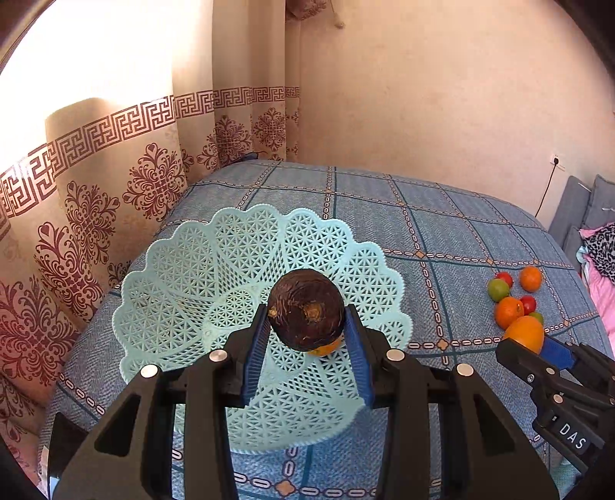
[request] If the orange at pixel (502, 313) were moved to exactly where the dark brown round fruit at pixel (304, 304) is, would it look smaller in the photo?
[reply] no
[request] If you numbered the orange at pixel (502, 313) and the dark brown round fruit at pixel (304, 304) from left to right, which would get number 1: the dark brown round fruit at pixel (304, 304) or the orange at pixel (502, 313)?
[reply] the dark brown round fruit
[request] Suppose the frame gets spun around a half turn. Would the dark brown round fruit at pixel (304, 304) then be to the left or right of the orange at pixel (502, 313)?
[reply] right
